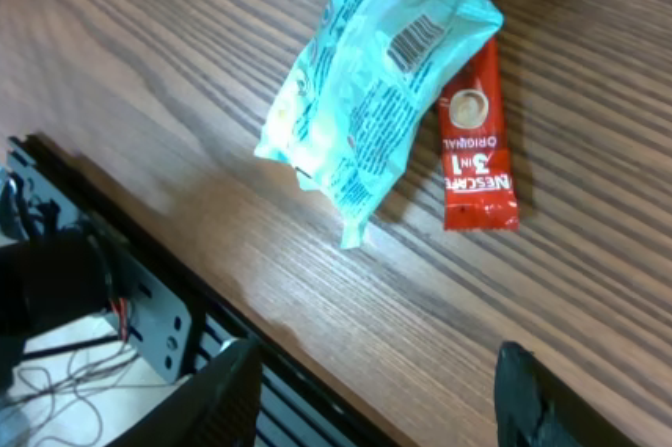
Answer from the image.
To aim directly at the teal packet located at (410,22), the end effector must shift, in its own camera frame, up.
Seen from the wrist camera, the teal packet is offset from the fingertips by 1.2 centimeters right.
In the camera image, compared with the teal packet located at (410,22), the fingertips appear lower.
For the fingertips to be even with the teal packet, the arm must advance 12.6 centimeters.
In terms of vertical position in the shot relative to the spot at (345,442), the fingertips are further up.
